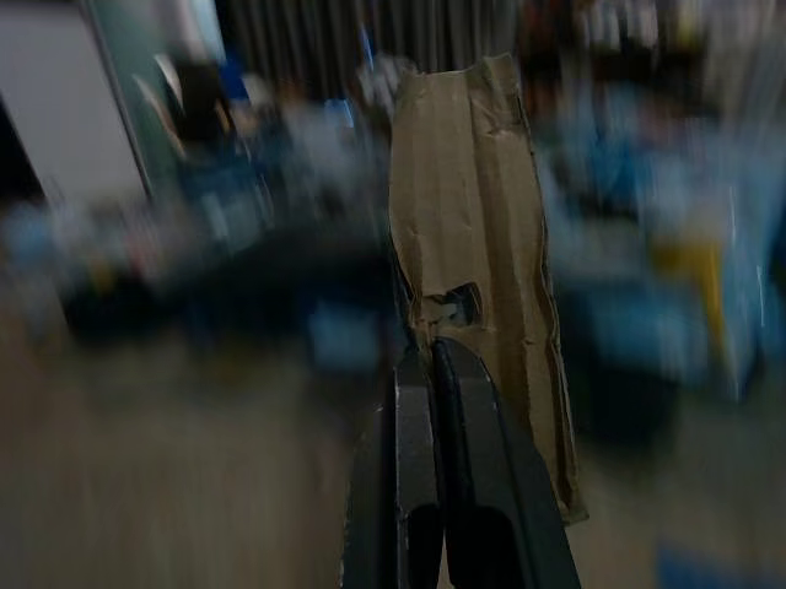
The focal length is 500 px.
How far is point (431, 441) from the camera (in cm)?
7.7
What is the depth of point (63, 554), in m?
0.217
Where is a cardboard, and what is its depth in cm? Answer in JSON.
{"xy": [468, 223], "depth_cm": 13.3}
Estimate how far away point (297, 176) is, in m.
0.408
